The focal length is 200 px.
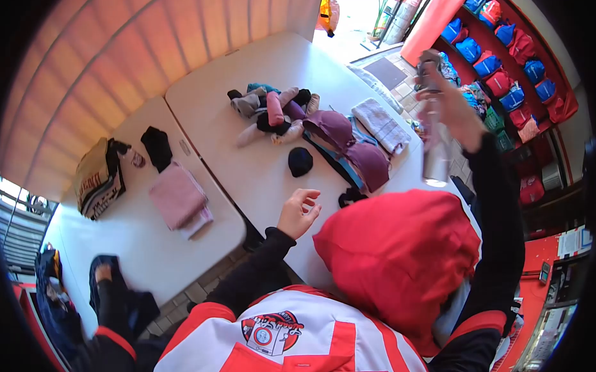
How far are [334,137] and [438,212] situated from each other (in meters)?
0.38

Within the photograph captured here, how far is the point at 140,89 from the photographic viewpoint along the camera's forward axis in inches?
21.71

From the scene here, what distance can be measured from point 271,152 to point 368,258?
0.45 m

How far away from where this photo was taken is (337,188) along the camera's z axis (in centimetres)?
61.4

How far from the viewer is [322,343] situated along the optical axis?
0.18 m

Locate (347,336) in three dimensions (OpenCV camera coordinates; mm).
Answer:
(60, 185, 185)

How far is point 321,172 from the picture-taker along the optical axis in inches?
24.41

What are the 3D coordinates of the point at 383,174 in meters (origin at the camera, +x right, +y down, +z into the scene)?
(0.282, -0.038, 0.603)

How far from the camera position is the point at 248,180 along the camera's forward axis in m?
0.59

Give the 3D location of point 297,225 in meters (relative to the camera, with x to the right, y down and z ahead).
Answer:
(-0.001, 0.073, 0.361)

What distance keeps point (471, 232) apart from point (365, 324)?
0.28 m

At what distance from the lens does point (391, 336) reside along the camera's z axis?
0.18 meters

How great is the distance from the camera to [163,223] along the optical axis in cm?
47.2

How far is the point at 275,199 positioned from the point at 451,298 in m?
0.57

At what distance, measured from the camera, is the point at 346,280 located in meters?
0.28

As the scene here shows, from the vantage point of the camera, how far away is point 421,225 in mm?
266
